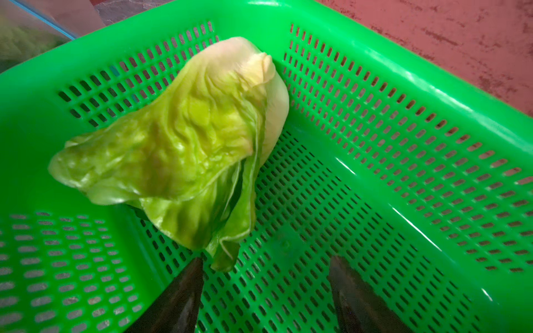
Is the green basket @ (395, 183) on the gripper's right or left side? Right.
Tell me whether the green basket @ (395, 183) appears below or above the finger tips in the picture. Above.
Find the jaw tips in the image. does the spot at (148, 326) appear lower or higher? Lower.
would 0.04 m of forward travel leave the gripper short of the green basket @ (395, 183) Yes.
